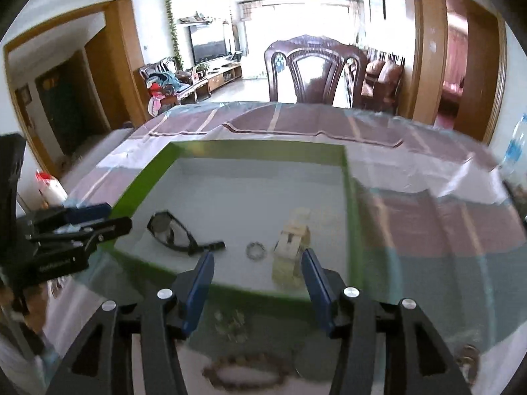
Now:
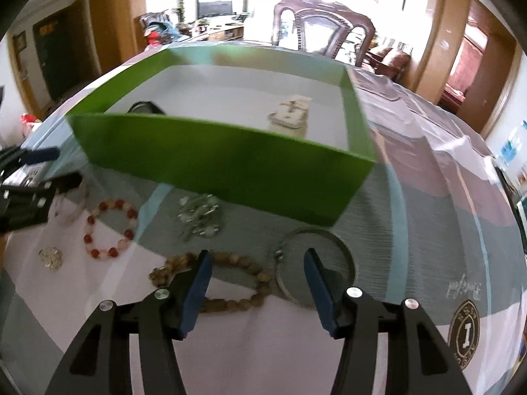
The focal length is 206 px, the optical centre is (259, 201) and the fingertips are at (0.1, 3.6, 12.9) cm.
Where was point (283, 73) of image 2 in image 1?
[286, 161]
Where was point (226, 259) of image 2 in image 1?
[255, 357]
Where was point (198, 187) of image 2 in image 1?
[227, 306]
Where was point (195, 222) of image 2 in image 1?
[229, 334]
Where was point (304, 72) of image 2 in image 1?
[305, 158]
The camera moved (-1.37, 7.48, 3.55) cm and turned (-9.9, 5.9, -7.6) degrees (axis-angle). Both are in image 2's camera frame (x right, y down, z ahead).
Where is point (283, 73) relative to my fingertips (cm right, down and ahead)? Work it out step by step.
In image 1: (286, 161)
Lens distortion: too large to triangulate
Estimated depth ~ 24.0 cm
Right of the camera ~ 3.4 cm
Down from the camera ~ -17.5 cm
Offset = (right, down, depth) - fingertips = (3.4, -17.5, 24.0) - (0.1, 3.6, 12.9) = (3.3, -21.1, 11.1) cm
Is that point where the fingertips would close? no
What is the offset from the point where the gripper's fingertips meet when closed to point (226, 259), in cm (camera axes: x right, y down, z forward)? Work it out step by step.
In image 1: (255, 357)
Lens distortion: too large to triangulate
Estimated depth ~ 13.2 cm
Right of the camera = (x - centre x) * depth / focal length = (226 - 259) * 13.2 / 206 = -2.1 cm
Down from the camera = (y - centre y) * depth / focal length = (259 - 201) * 13.2 / 206 = 3.7 cm
Offset = (right, down, depth) - fingertips = (-2.1, 3.7, 13.2) - (0.1, 3.6, 12.9) = (-2.2, 0.1, 0.3) cm
Is that point where the fingertips would close? maybe
